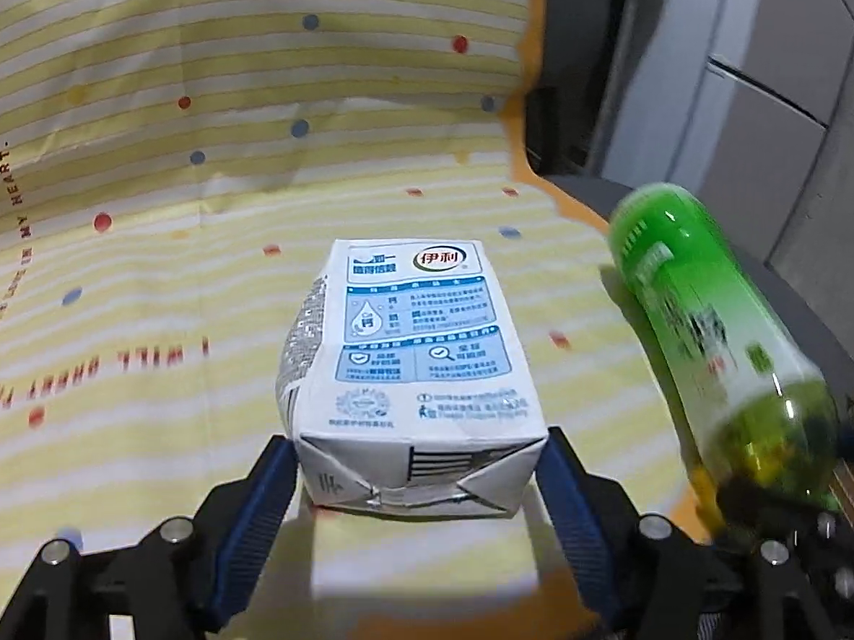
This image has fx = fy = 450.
Operator: The striped cloth near (127, 84) is fixed. To meet it, should the milk carton near (408, 365) go farther from the camera or closer to the camera? Choose one of those two.
1. farther
2. closer
Robot: 1.
Operator: Which side of the milk carton near (408, 365) is the striped cloth near (127, 84) on in the image, left or right?
1. left
2. right
Robot: 1.
Operator: Fingers open to 0.03 m. Is the milk carton near (408, 365) narrow enough for them?
1. No
2. Yes
Robot: 1.
Operator: To get to the milk carton near (408, 365), what vertical direction in the photo does the striped cloth near (127, 84) need to move in?
1. up
2. down
Robot: 2.
